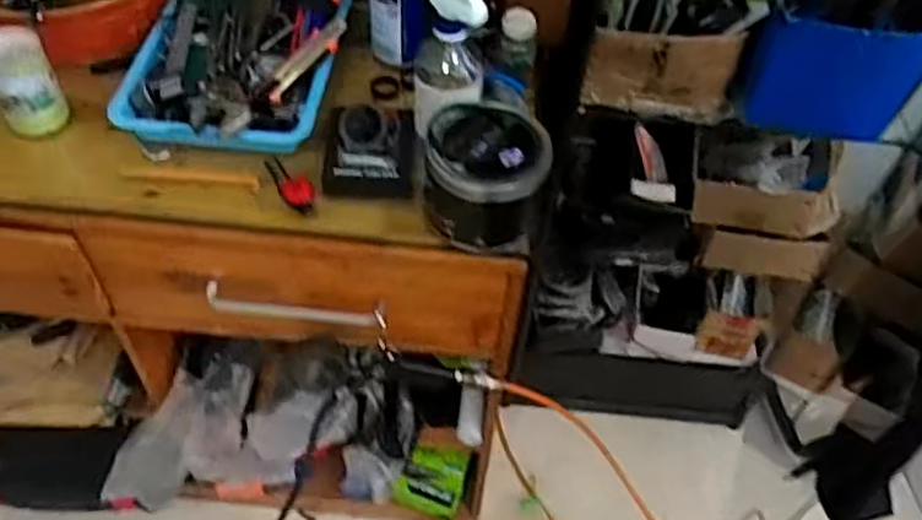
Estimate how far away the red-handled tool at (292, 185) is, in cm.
84.1
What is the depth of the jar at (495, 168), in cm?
80.9
